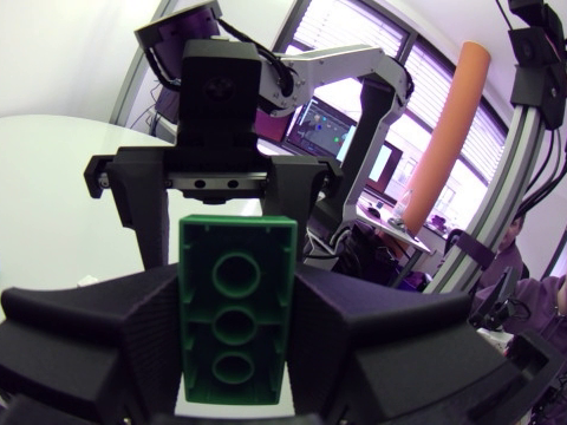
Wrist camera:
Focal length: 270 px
<question>If you stretched a string from the spot at pixel 254,348 straight to the spot at pixel 186,61, how long would it be? No need to be exact.</question>
<answer>133 millimeters</answer>
<question>How far away from the viewer does the spot at pixel 186,61 sit? No need to be exact.</question>
<answer>114 millimeters</answer>
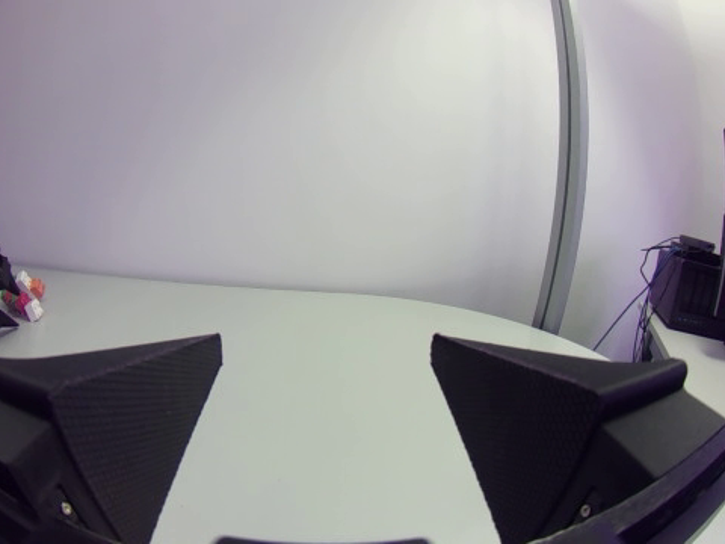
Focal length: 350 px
<question>If you stretched a string from the spot at pixel 284,364 straight to the spot at pixel 157,313, how long would it be? No need to be exact.</question>
<answer>285 millimeters</answer>
<question>How far away from the viewer does the spot at pixel 316,92 sit? No need to be exact.</question>
<answer>692 millimeters</answer>
